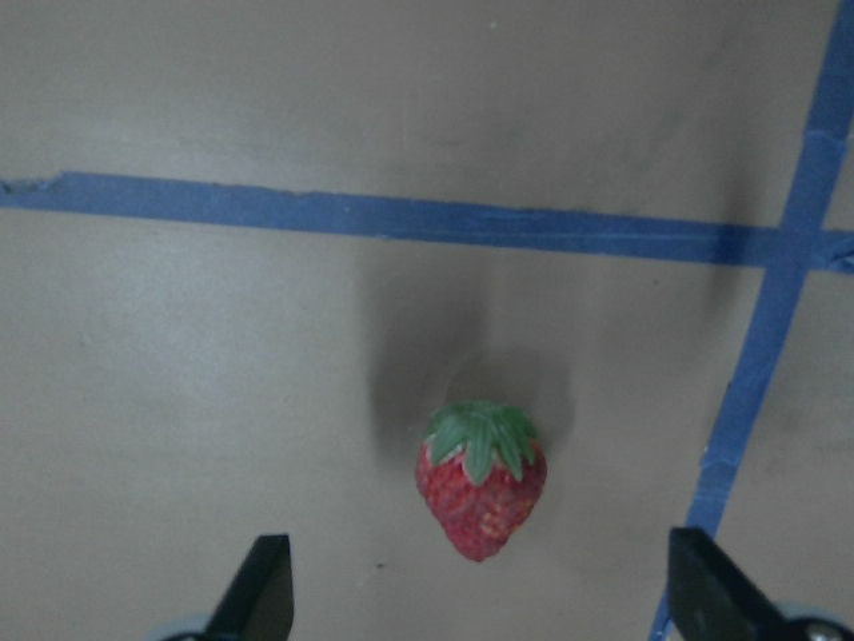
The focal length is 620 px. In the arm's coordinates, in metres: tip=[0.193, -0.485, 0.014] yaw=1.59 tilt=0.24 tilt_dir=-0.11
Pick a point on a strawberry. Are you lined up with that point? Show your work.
Strawberry: pixel (482, 461)
Going straight down, the gripper lands at: (476, 545)
Gap right in the image ~ 0.001 m
Gap up in the image ~ 0.030 m
Image right, in the arm's axes = (cos(yaw), sin(yaw)) = (cos(1.59), sin(1.59)) = (-0.019, 1.000)
Image up, in the arm's axes = (-sin(yaw), cos(yaw)) = (-1.000, -0.019)
Move = gap right * image right + gap up * image up = 0.001 * (-0.019, 1.000) + 0.030 * (-1.000, -0.019) = (-0.030, 0.000) m
Goal = tip + move = (0.193, -0.485) + (-0.030, 0.000) = (0.163, -0.485) m
Distance to move = sqrt((-0.030)**2 + 0.000**2) = 0.030 m
Lined up (within 0.02 m)? 0.030 >= 0.02, so no
